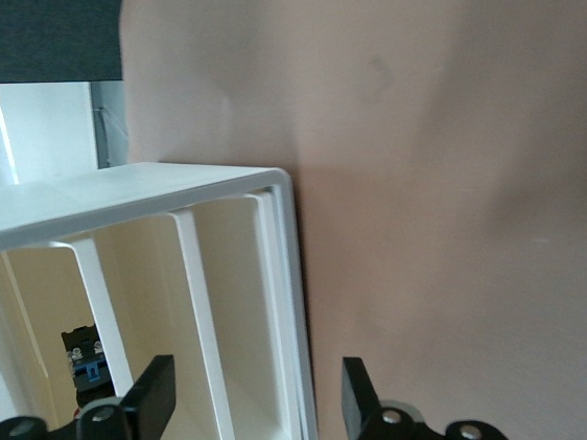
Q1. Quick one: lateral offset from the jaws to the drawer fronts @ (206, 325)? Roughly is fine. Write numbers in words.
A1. left: forty-eight millimetres

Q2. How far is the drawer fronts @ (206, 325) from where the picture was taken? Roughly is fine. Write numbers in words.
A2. three hundred eight millimetres

